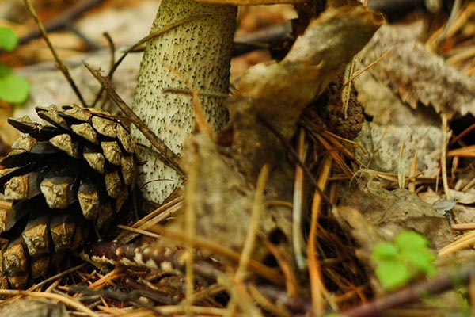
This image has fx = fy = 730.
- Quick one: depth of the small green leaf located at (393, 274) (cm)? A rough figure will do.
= 17
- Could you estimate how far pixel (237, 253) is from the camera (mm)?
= 177
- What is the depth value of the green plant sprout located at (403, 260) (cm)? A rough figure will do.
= 17
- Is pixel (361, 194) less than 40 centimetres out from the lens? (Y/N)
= Y
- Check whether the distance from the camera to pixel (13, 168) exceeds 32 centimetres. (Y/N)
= N
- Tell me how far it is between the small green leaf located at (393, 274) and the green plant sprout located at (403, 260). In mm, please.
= 6
